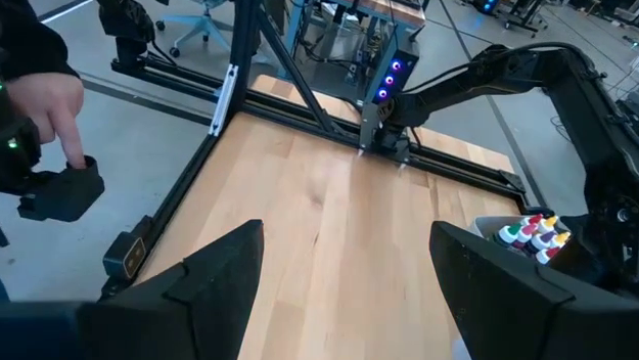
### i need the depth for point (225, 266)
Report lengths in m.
0.07

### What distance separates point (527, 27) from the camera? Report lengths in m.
5.20

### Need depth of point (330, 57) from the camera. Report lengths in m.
2.51

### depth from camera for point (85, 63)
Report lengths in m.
2.02

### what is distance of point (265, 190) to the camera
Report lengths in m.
0.62

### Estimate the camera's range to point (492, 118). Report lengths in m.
3.08

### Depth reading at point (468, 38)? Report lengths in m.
4.38

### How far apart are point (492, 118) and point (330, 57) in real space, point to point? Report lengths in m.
1.66

